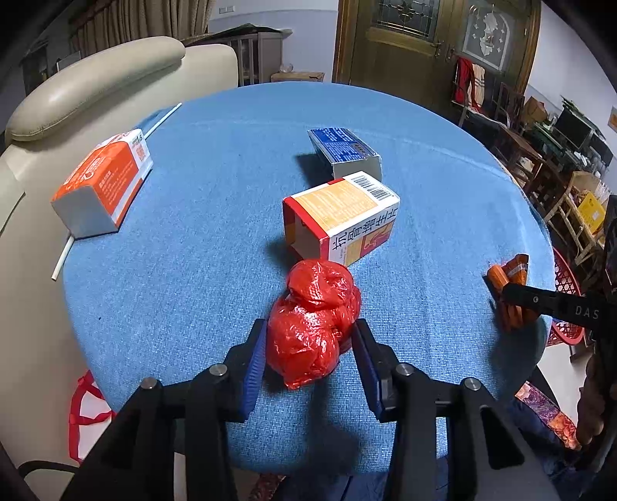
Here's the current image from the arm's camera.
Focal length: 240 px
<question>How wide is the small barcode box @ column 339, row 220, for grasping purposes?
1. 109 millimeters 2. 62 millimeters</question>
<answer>2</answer>
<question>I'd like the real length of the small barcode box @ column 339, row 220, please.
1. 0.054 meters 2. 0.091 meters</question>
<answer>2</answer>
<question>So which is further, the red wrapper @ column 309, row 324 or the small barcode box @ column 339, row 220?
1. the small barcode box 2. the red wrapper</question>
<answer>1</answer>
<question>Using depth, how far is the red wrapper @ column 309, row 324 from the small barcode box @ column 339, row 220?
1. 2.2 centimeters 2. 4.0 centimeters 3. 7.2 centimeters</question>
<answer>3</answer>
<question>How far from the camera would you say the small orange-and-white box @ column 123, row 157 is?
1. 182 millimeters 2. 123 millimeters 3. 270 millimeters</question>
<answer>1</answer>
